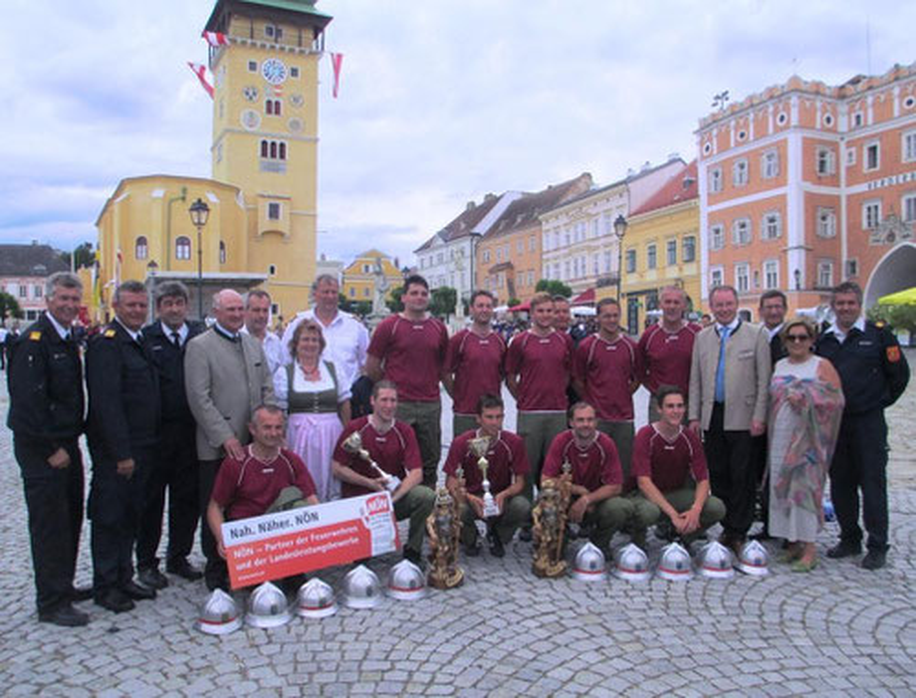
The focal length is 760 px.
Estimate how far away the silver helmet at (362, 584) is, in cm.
478.9
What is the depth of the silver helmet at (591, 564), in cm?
531.2
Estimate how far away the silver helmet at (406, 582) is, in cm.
492.6
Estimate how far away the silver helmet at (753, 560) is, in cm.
543.0
